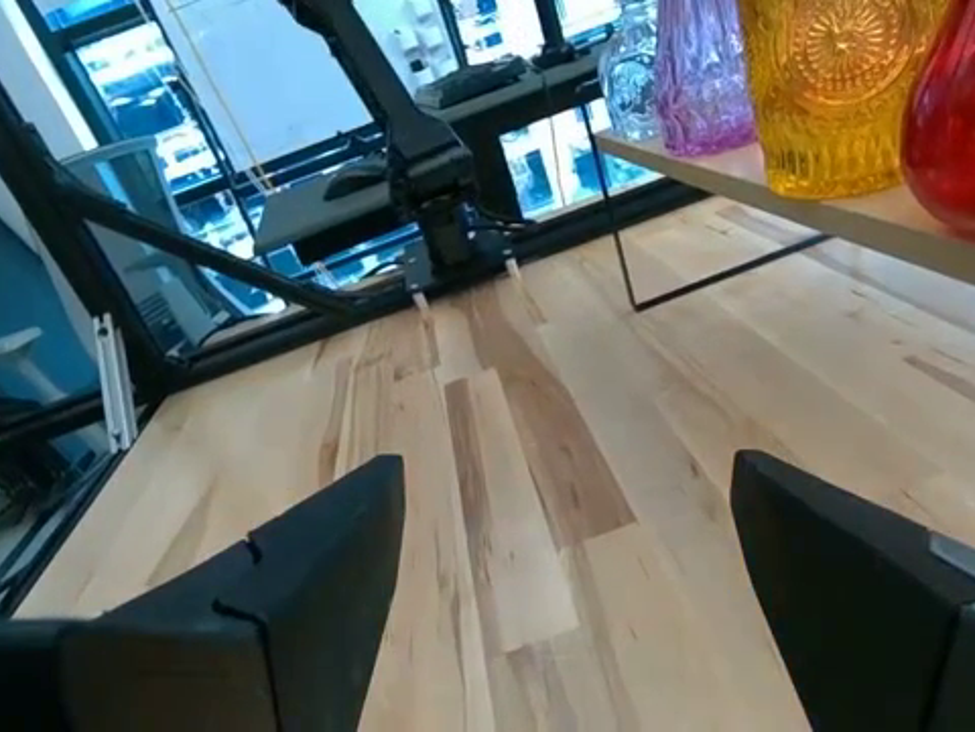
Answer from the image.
the amber vase seen at <835, 49> less than 80 mm from the end effector fingertips
True or false?
False
the tall pink-purple vase seen at <701, 68> less than 100 mm from the end effector fingertips
True or false?
False
